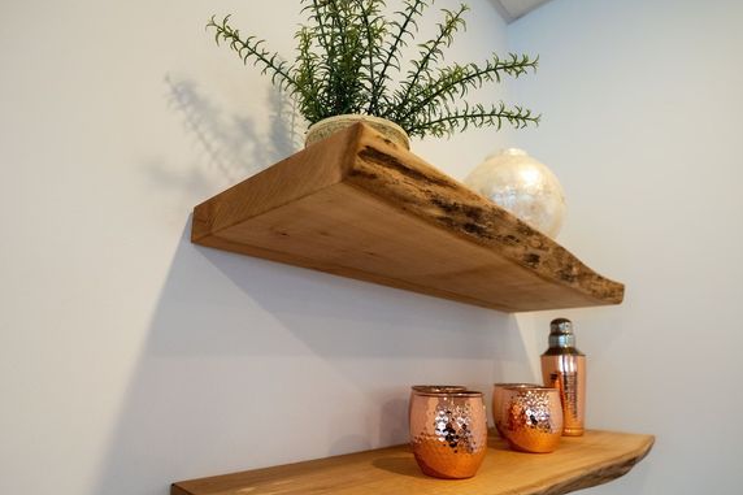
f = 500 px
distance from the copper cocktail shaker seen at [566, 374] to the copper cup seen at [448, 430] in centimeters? 43.1 centimetres.
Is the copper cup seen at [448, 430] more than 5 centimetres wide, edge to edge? Yes.
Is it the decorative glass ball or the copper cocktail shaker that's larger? The copper cocktail shaker.
